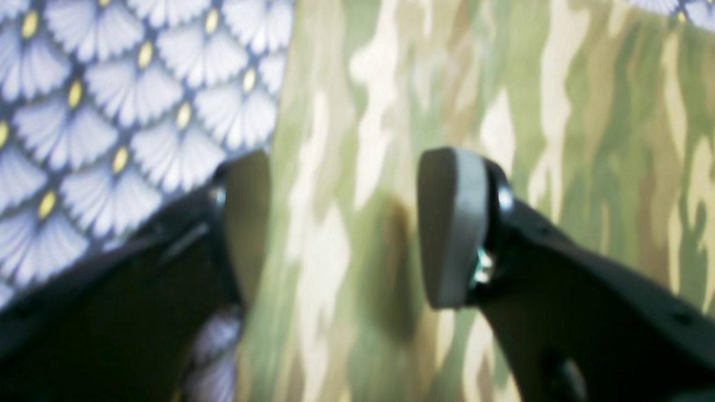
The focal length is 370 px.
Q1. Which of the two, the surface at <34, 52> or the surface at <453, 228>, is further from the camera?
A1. The surface at <34, 52>.

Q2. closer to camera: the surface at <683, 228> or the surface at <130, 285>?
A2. The surface at <130, 285>.

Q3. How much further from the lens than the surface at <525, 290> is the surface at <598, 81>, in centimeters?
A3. 8.9 centimetres.

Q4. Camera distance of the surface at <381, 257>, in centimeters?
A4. 14.8 centimetres.

